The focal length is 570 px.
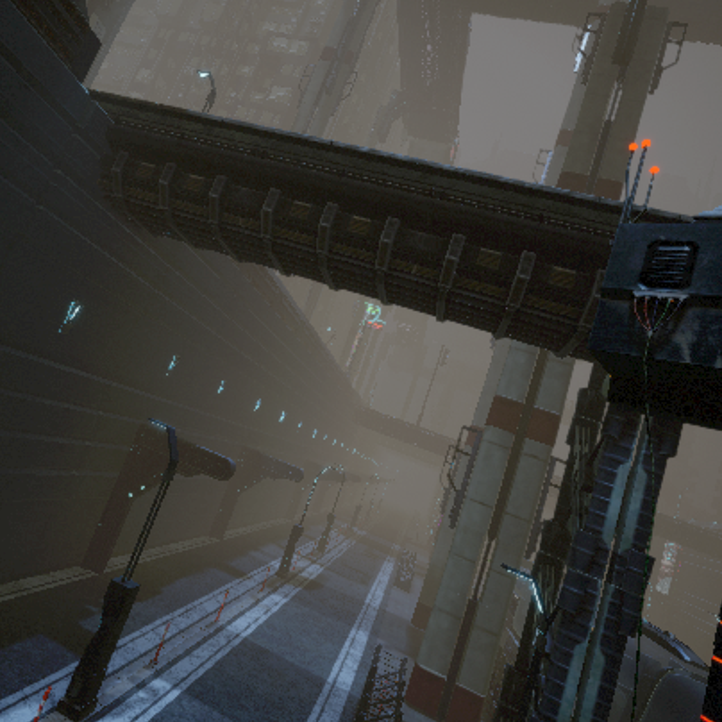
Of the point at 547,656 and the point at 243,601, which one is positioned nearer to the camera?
the point at 547,656

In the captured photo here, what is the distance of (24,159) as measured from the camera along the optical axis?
10.7m

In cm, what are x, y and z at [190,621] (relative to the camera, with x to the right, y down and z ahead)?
(-544, 805, 1829)

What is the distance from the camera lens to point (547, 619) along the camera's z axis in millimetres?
10736

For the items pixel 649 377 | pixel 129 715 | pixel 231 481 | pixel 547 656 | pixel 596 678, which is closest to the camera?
pixel 649 377

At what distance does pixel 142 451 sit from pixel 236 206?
1023 centimetres

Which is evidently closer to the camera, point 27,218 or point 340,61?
point 27,218

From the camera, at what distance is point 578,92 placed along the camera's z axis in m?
34.3

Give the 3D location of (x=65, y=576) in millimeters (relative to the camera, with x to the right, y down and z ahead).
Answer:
(-9108, 6543, 17243)

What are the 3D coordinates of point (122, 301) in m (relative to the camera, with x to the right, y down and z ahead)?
(-7.10, -1.80, 16.11)

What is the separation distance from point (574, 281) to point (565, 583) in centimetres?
524

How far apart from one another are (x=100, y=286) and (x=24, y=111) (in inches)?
214

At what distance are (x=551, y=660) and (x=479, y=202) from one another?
8247 millimetres

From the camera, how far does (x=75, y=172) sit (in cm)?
1221

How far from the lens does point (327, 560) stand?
37550mm

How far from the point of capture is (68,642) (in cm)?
1365

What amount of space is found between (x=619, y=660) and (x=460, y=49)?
164 ft

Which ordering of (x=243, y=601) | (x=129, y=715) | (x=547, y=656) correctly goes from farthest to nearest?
(x=243, y=601)
(x=129, y=715)
(x=547, y=656)

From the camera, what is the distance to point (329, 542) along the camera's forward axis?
44727 mm

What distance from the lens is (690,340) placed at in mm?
4957

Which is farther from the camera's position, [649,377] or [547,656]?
[547,656]

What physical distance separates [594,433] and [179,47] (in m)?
66.8

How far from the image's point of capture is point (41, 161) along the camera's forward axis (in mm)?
11141
